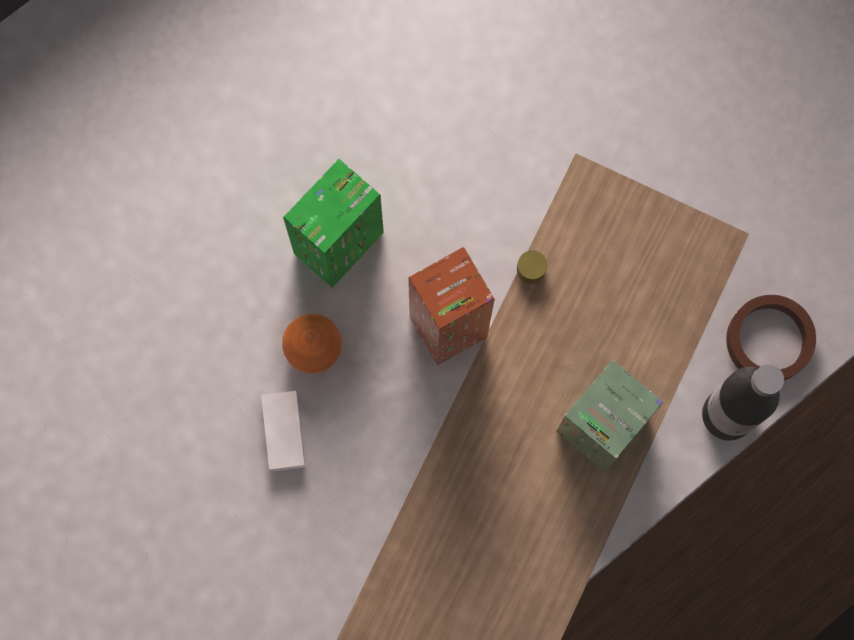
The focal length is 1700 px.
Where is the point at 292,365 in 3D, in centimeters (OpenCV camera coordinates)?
(-15.0, 5.1, 190.5)

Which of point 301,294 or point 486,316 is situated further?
point 301,294

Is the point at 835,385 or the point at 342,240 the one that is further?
the point at 835,385

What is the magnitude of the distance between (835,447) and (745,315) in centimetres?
100.8

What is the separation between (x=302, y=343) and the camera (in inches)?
74.24

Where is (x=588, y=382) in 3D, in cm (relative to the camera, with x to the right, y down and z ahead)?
(18.4, 7.2, 193.9)

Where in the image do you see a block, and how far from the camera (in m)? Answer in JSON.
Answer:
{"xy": [283, 431], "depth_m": 1.905}

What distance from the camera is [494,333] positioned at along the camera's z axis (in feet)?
6.399

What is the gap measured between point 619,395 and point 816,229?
13.69 inches

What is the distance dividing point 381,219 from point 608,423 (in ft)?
1.134

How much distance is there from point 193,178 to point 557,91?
1.444 feet

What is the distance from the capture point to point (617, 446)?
1.808 m

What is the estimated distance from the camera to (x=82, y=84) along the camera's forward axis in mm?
2012

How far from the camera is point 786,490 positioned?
2.844 meters

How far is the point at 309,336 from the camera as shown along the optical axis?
1876mm

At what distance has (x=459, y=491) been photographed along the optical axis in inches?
75.31

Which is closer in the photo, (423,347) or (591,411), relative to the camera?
(591,411)

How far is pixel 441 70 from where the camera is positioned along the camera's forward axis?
201.7 centimetres

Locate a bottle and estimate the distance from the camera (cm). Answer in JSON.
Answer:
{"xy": [743, 402], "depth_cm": 176.6}
